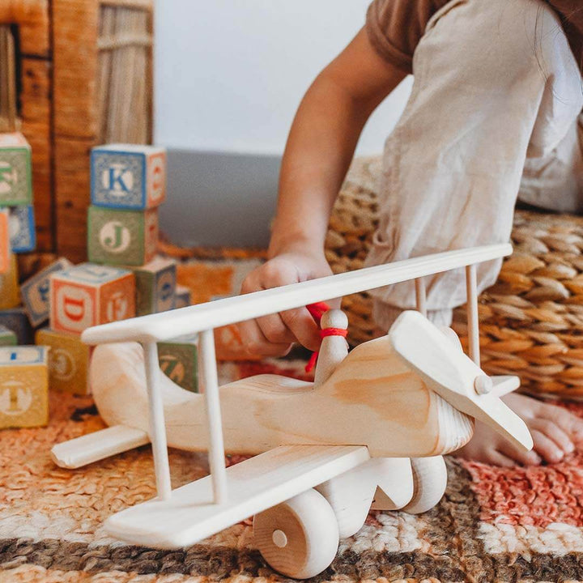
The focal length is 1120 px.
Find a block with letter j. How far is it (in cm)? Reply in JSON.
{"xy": [121, 236], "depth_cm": 85.9}
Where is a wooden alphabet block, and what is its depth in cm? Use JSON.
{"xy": [90, 296], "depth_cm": 79.6}
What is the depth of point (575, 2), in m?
0.655
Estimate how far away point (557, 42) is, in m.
0.680
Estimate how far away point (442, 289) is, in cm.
74.7
